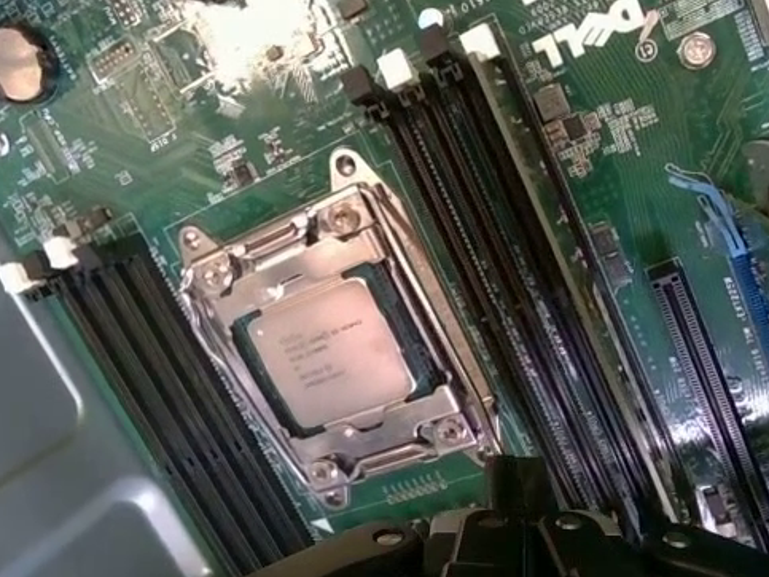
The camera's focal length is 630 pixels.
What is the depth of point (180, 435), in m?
0.208
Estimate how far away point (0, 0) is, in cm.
17.9
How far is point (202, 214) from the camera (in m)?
0.186
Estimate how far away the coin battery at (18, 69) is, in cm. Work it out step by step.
Real size ≈ 2.3 cm
Edges: (18, 21), (18, 102)
Size in pixels = 102 - 21 = 81 px
Distance from the camera = focal length * real size / size in pixels = 630 * 2.3 / 81 = 17.9 cm
